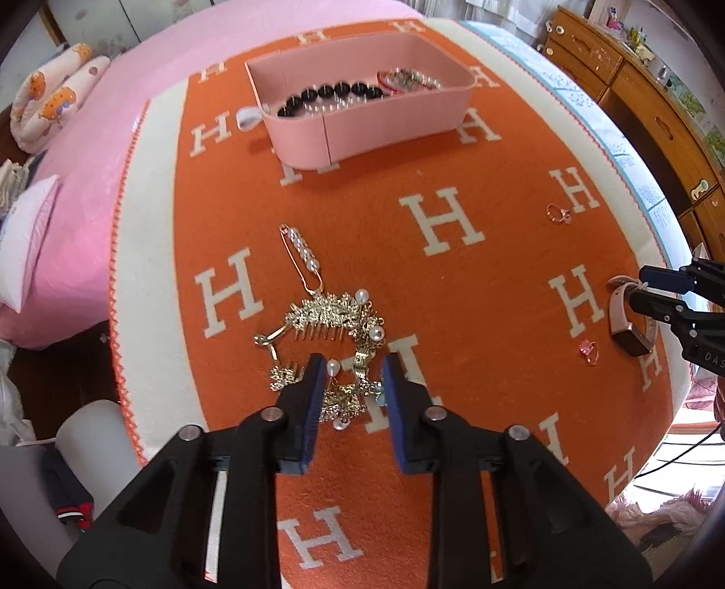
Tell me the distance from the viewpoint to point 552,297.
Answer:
15.7 centimetres
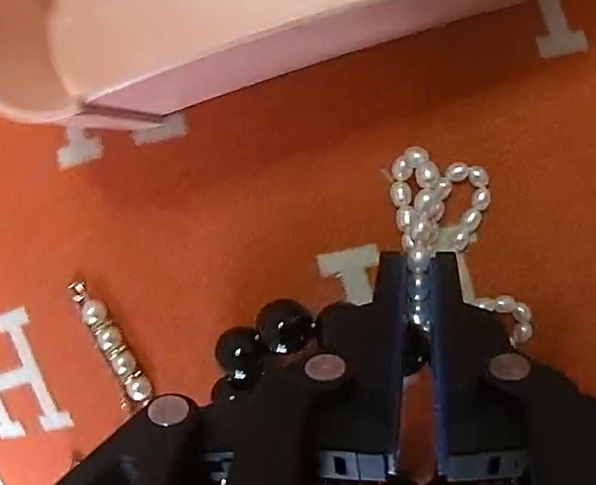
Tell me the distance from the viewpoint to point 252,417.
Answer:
7.8 centimetres
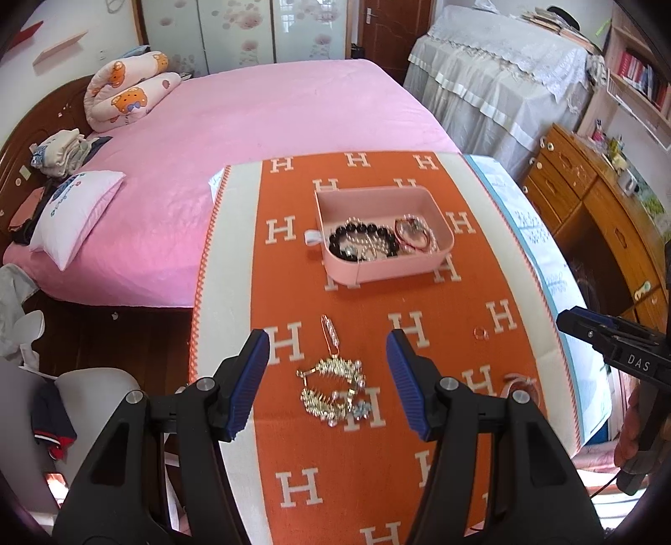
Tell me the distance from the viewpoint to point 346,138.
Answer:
76.1 centimetres
